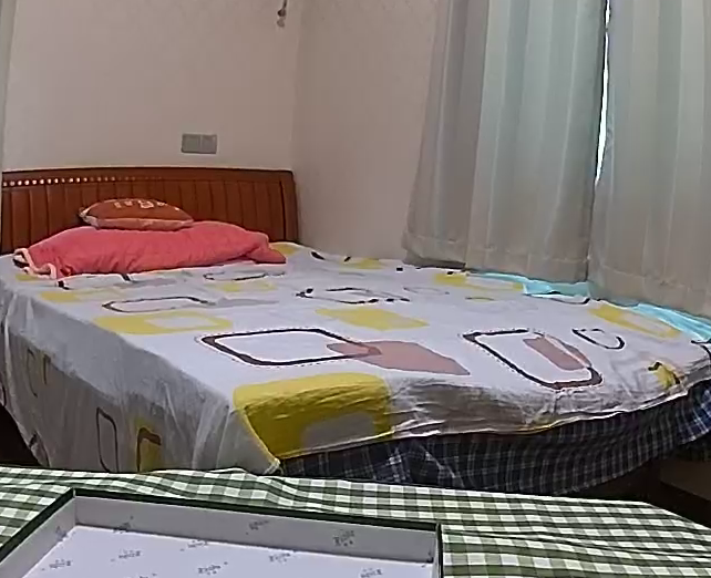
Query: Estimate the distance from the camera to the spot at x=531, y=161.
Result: ~2.07 m
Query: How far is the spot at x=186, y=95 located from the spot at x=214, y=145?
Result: ~0.27 m
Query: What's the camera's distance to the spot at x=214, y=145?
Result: ~3.03 m
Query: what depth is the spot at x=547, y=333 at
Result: ~1.38 m
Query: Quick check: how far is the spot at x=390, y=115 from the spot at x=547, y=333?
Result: ~1.60 m
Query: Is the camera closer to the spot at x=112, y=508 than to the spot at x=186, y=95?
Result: yes
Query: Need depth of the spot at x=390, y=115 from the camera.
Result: ~2.74 m
